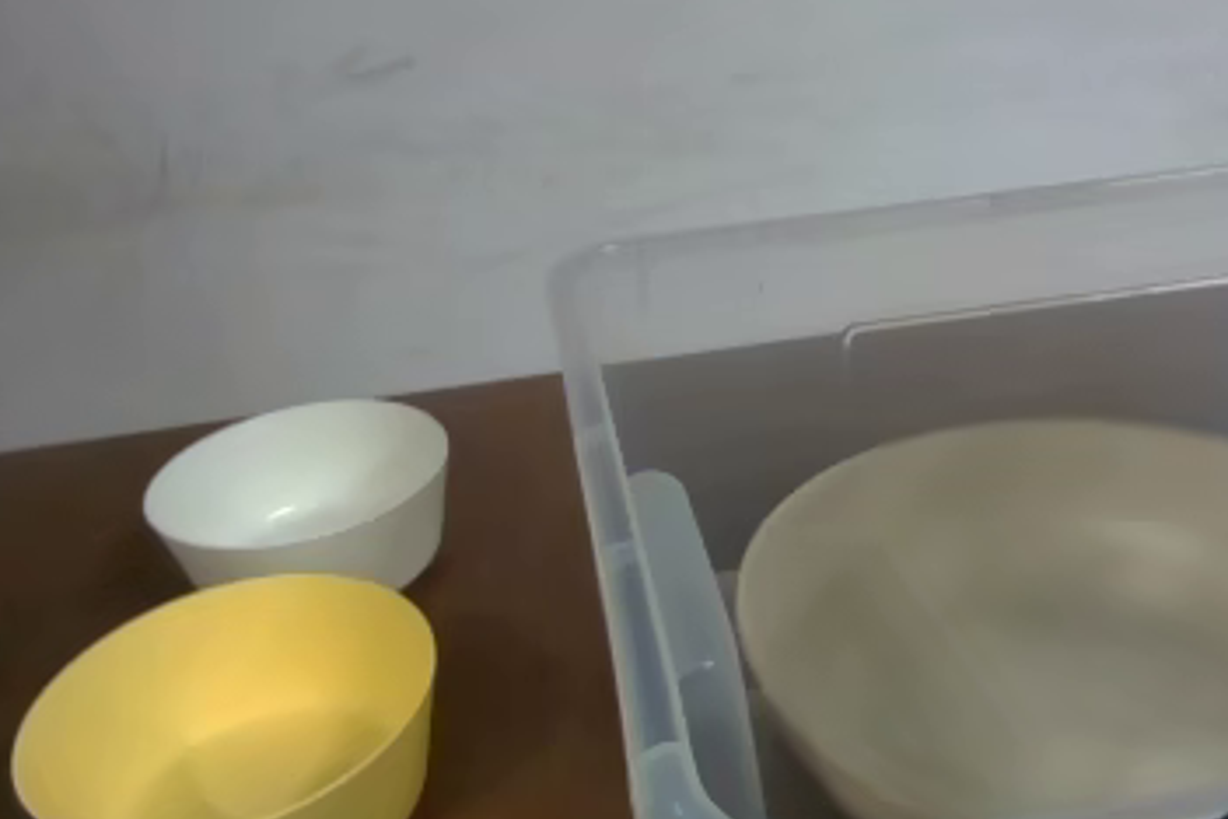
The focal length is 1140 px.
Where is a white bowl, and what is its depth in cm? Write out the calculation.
Location: (299, 491)
Edge pixels: (145, 493), (442, 493)
Apparent size = 442 - 145 = 297 px
Real size: about 12.1 cm
Depth = focal length * real size / apparent size = 1140 * 12.1 / 297 = 46.4 cm
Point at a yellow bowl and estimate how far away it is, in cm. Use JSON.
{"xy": [222, 740], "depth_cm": 37.3}
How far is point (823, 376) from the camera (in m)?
0.397
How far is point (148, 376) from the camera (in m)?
0.612
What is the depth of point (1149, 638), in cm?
34.5
